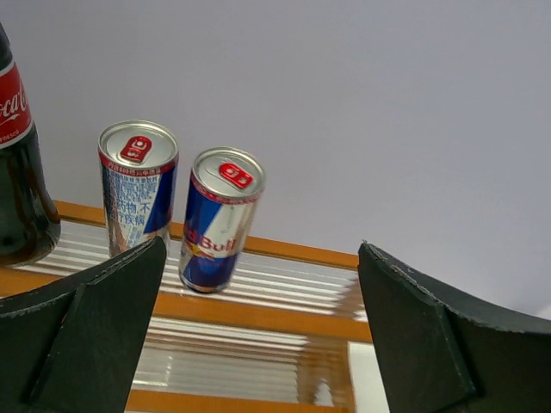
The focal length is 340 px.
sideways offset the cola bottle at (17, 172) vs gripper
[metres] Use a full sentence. The TCP must translate sideways to align with the cola bottle at (17, 172), by 0.172 meters left.
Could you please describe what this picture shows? A dark gripper with two fingers faces two Red Bull cans and a partly visible Coca-Cola bottle standing on a slatted shelf with orange edges, against a plain grey wall.
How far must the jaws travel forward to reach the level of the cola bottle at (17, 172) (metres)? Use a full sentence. Depth-wise, along the approach, the cola bottle at (17, 172) lies in front of the fingers by 0.082 meters.
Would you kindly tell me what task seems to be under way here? The gripper seems to be reaching towards the drinks on the shelf, perhaps to pick up or place a can.
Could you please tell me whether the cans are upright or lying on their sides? Both cans are standing upright.
